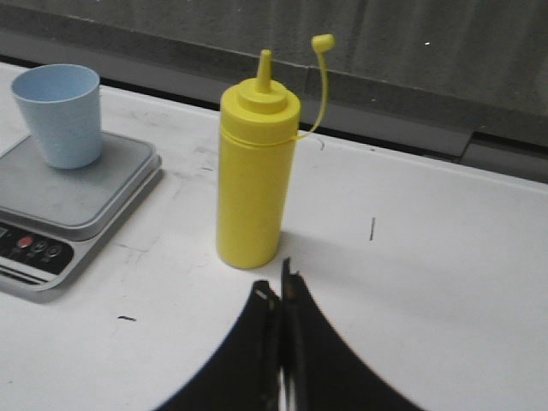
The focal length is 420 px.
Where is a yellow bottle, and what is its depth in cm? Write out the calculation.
Position in the image: (259, 109)
Opposite edges: (219, 157), (291, 160)
Apparent size = √((291 - 219)² + (160 - 157)²) = 72 px
True size ≈ 5.7 cm
Distance from the camera = focal length × true size / apparent size = 420 × 5.7 / 72 = 33.2 cm
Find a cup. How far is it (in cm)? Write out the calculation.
Position in the image: (65, 86)
Opposite edges: (54, 64), (59, 167)
Apparent size = √((59 - 54)² + (167 - 64)²) = 103 px
True size ≈ 10.2 cm
Distance from the camera = focal length × true size / apparent size = 420 × 10.2 / 103 = 41.6 cm
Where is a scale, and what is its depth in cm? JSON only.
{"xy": [60, 214], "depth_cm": 38.6}
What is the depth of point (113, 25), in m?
0.573
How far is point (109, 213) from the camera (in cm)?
40.1
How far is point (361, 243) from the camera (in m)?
0.449
